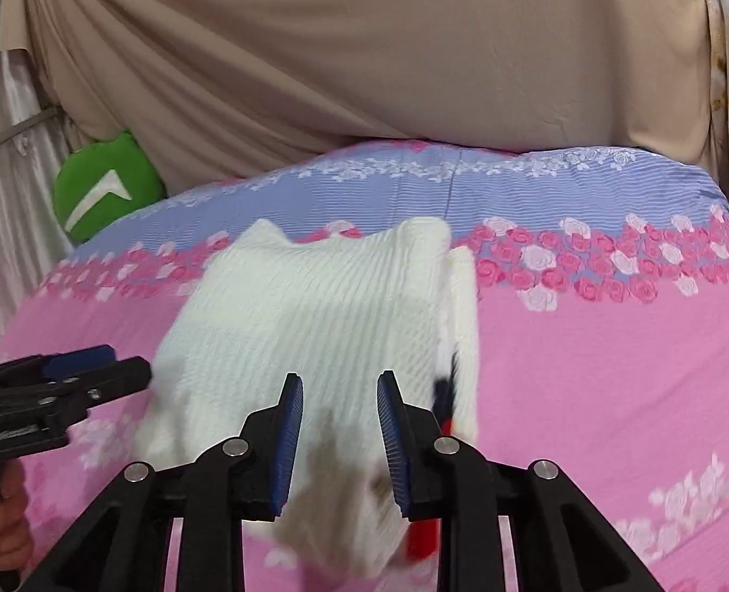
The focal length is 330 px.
[INFO] the garment located at (317, 306) z-depth: 0.219m
[INFO] the point at (473, 34) depth (from camera): 0.336m
[INFO] distance camera to the green cushion located at (108, 182): 0.608m
[INFO] the point at (161, 405)-the point at (371, 145) closer to camera: the point at (161, 405)
[INFO] the point at (480, 64) observed depth: 0.372m
[INFO] the point at (400, 363) camera range: 0.172m
